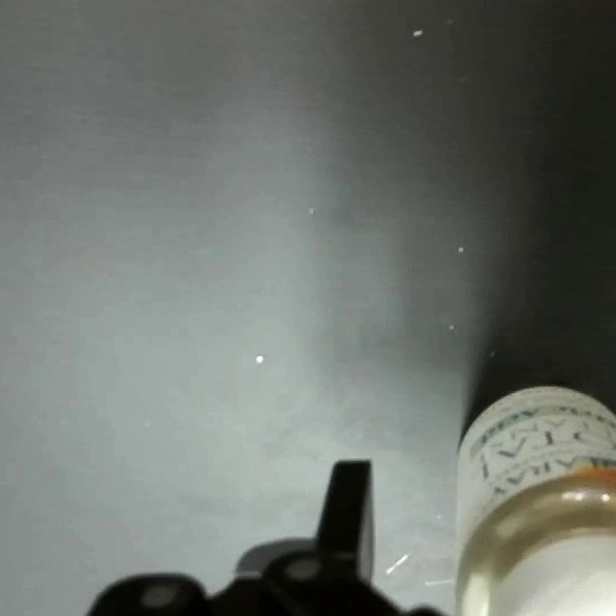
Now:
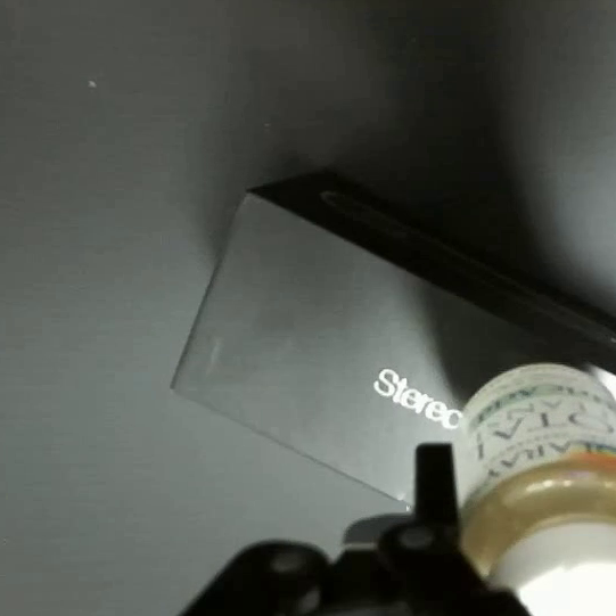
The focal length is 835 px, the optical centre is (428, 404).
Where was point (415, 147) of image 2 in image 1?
out of view
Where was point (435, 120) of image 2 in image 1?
out of view
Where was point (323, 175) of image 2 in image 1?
out of view
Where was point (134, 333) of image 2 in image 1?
out of view
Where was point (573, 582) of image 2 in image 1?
moved
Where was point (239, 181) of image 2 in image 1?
out of view
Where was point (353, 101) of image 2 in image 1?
out of view
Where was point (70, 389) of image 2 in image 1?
out of view
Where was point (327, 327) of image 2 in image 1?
out of view
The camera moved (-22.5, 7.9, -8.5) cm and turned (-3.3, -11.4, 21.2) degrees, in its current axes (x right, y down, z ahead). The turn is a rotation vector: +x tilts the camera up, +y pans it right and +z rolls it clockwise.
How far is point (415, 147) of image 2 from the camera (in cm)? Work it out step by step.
Match in image 1: out of view, so can't triangulate
Estimated depth ~ 34.9 cm
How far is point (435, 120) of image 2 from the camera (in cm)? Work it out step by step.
Match in image 1: out of view, so can't triangulate
Estimated depth ~ 34.5 cm
